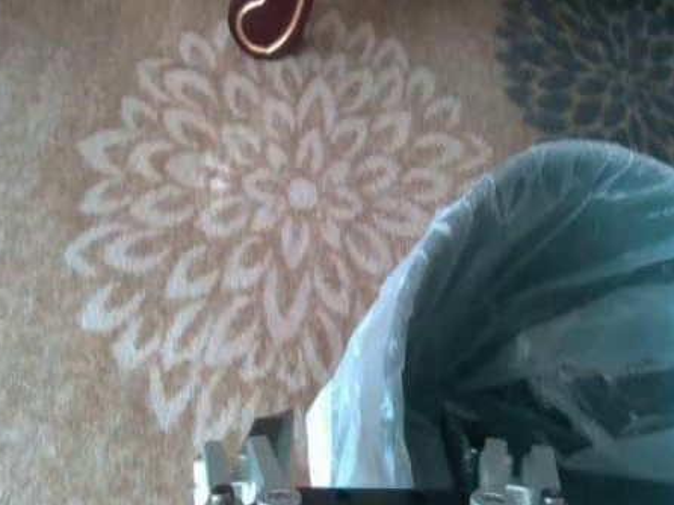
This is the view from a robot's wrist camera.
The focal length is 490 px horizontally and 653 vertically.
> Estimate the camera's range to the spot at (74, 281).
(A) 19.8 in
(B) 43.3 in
(A) 19.8 in
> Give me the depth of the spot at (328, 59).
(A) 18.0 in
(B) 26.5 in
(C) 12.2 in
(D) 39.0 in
(B) 26.5 in
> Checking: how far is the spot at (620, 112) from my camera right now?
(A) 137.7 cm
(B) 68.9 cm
(B) 68.9 cm
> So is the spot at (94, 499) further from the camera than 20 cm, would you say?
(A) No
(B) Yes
(B) Yes
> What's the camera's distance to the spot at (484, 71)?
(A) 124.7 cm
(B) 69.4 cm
(B) 69.4 cm
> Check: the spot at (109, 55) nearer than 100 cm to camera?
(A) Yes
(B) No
(A) Yes
